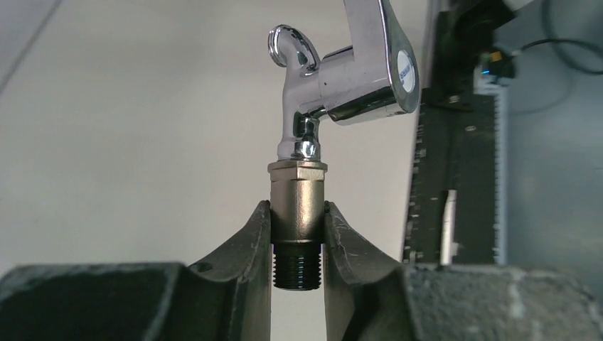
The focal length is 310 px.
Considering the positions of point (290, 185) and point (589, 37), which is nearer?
point (290, 185)

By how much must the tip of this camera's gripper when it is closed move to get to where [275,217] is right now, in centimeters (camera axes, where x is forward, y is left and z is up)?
(-2.4, 1.0, -0.1)

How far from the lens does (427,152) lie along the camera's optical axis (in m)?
0.46

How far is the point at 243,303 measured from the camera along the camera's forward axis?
61 mm

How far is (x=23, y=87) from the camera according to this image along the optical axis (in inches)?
21.02

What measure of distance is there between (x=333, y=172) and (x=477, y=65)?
30.7 cm

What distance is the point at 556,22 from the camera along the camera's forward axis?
0.54 metres

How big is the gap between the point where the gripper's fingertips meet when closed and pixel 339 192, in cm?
30.1

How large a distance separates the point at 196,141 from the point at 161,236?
0.500 feet

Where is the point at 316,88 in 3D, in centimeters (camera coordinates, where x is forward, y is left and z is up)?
(12.2, -0.5, 3.3)

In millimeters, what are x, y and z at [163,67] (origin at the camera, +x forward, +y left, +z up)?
(536, 247, 183)

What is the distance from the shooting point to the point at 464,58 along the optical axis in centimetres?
47.0

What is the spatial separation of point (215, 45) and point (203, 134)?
17.9cm

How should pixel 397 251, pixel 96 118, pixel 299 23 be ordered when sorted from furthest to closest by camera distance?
pixel 299 23, pixel 96 118, pixel 397 251

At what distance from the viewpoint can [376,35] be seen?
103 mm

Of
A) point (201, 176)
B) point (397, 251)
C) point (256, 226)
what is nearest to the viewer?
point (256, 226)

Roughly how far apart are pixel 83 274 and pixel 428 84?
0.54 meters

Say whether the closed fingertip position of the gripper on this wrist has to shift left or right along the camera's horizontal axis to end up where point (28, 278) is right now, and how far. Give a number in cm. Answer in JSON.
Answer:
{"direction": "left", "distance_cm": 2.9}

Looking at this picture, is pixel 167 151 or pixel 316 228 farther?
pixel 167 151

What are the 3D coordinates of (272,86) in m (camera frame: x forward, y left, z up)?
(0.514, 0.051, 0.144)

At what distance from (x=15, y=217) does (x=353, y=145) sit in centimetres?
51.5

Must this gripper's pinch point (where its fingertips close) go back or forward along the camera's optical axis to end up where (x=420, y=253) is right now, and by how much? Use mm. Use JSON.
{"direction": "forward", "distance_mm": 260}

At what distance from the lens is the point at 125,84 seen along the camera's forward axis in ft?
1.73

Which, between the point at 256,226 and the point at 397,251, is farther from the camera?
the point at 397,251

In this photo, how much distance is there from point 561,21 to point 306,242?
26.90 inches

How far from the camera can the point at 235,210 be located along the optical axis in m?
0.44

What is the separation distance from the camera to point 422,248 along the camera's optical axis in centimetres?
41.2
